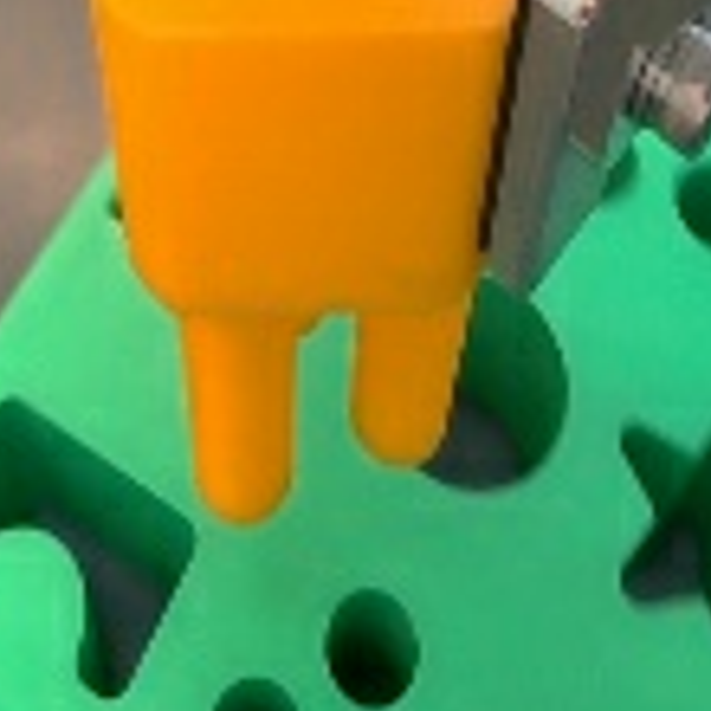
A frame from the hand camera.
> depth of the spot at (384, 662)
27.1 centimeters
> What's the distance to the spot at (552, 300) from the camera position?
28.8 centimeters
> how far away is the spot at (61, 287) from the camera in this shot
27.9 centimeters
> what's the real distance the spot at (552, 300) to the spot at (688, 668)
8.1 centimeters
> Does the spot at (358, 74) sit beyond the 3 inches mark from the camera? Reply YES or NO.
YES
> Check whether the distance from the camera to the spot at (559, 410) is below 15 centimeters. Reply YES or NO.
NO
